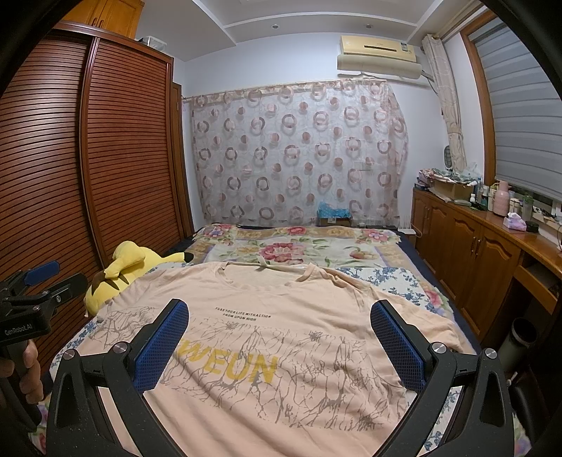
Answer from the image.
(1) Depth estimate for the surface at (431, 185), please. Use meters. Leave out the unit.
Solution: 1.54
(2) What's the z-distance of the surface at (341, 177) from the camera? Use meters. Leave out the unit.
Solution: 2.01
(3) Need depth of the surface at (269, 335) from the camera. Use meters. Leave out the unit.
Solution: 0.31
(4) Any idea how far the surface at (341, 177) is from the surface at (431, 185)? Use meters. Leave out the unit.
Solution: 0.88
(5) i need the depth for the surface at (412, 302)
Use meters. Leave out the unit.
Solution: 0.34
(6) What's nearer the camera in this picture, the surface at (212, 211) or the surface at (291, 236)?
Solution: surface at (291, 236)
